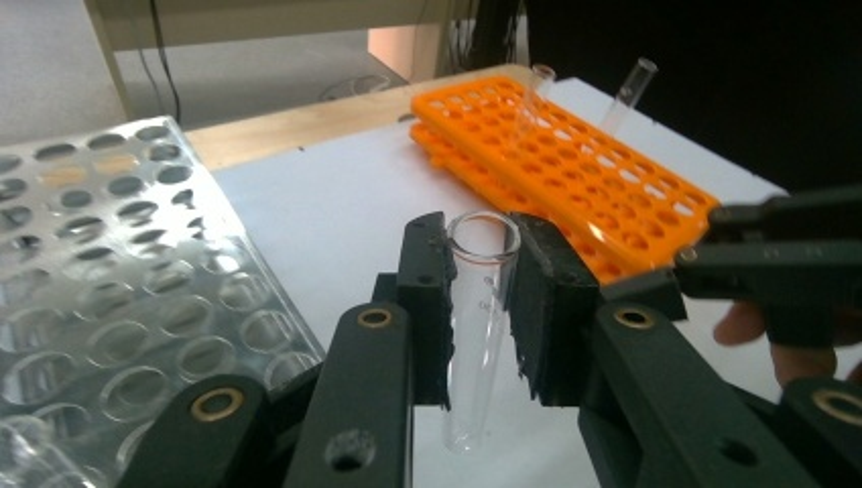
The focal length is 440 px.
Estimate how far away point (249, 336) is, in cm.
17.1
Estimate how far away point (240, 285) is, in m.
0.188
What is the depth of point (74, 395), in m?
0.146
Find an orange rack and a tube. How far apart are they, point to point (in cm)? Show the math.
Orange rack: at (551, 169), depth ≈ 33.2 cm
Tube: at (645, 70), depth ≈ 32.8 cm
Difference in the image plane ≈ 10.2 cm
Depth difference = 33.2 - 32.8 = 0.4 cm
Distance = sqrt(difference in the image plane^2 + depth difference^2) = sqrt(10.2^2 + 0.4^2) = 10.2 cm
